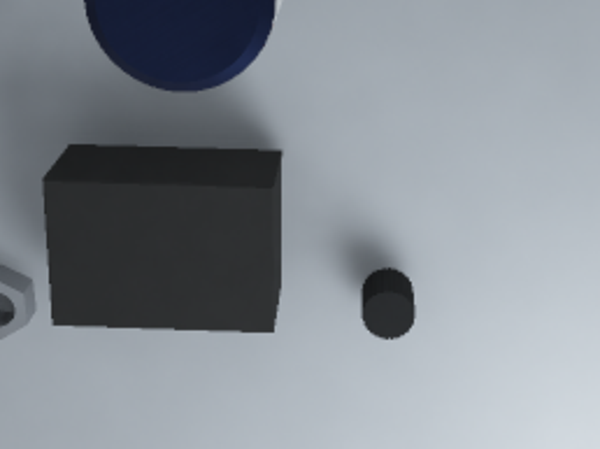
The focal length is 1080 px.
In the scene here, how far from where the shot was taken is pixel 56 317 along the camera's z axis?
1.430 feet

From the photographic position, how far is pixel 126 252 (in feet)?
1.39

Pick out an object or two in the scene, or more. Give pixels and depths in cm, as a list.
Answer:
- box [163, 238]: 41.9 cm
- cap [387, 303]: 44.7 cm

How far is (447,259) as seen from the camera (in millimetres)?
461

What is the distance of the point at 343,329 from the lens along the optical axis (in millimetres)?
478

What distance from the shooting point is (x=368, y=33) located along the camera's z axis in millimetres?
424

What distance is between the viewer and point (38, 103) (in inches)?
17.46

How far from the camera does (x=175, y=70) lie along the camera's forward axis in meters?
0.30
